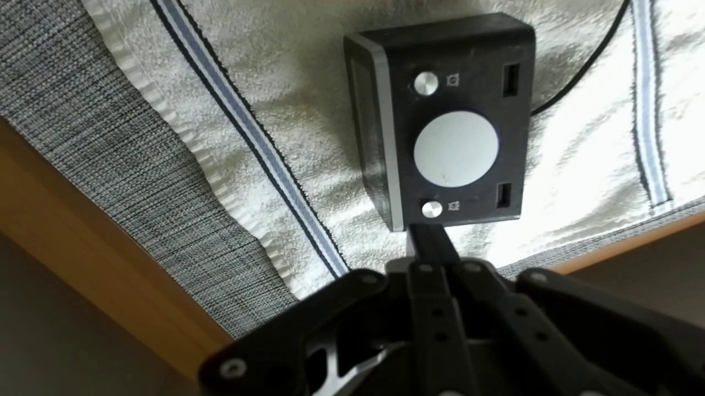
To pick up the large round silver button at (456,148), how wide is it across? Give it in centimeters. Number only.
3.9
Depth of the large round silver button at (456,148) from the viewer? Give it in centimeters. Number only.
18.6
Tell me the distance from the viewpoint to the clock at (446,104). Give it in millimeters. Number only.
178
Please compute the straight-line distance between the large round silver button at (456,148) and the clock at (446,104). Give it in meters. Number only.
0.021
